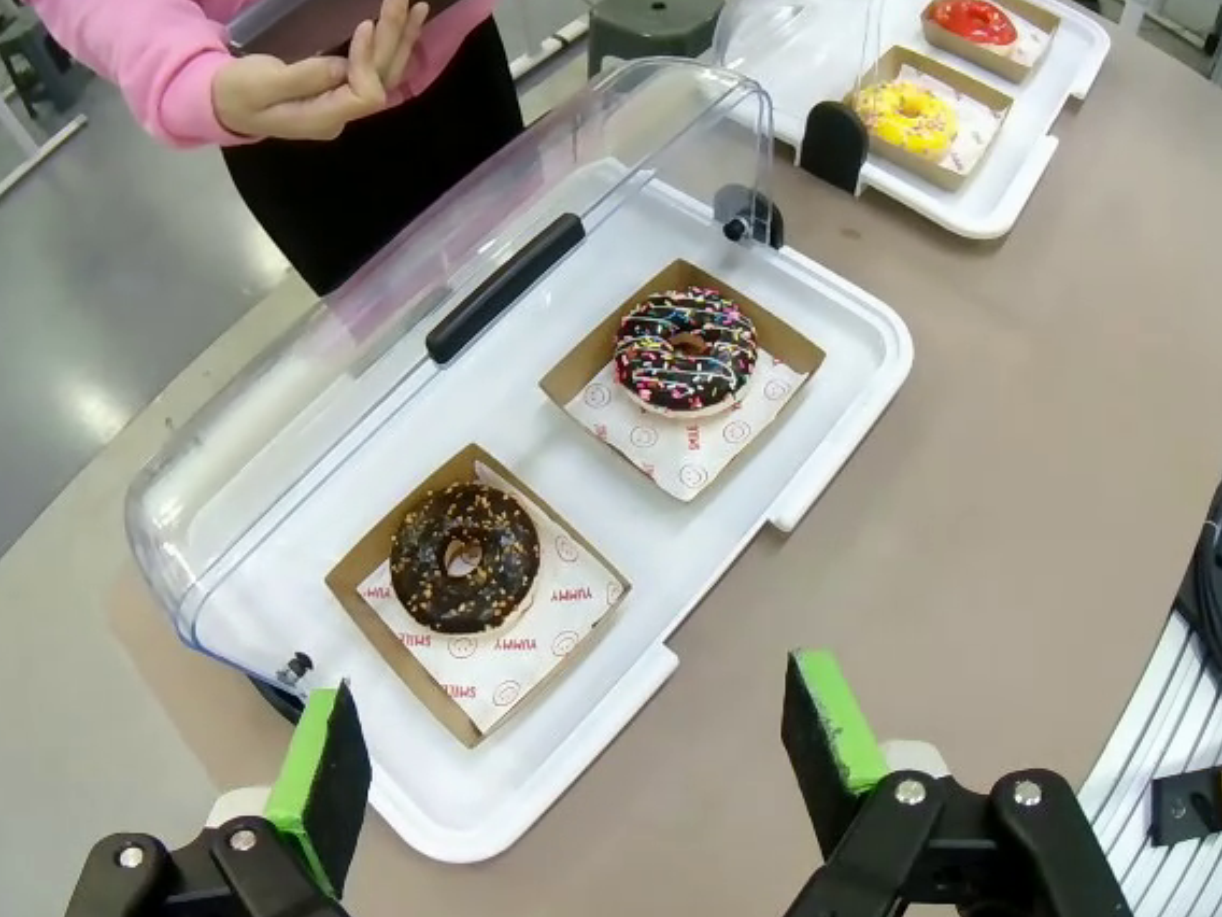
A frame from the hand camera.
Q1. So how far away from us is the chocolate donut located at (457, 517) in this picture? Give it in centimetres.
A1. Somewhere near 46.7 centimetres.

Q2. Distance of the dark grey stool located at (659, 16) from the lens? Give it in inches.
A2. Somewhere near 60.7 inches.

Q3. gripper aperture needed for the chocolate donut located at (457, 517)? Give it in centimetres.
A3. Maybe 9.2 centimetres.

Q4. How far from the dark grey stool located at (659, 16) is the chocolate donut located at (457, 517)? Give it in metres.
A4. Just about 1.500 metres.

